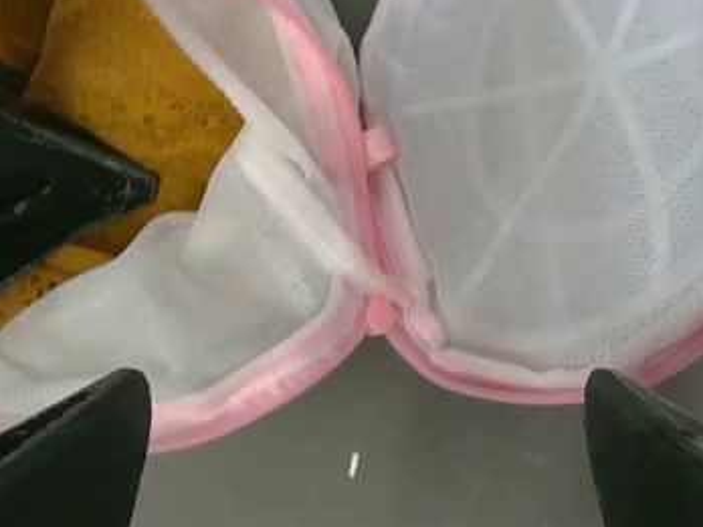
camera range to the laundry bag located at (223, 293): 20 cm
camera range to the spot at (104, 223): 23 cm
camera range to the spot at (691, 350): 16 cm
camera range to the spot at (3, 414): 21 cm
camera range to the spot at (330, 461): 25 cm
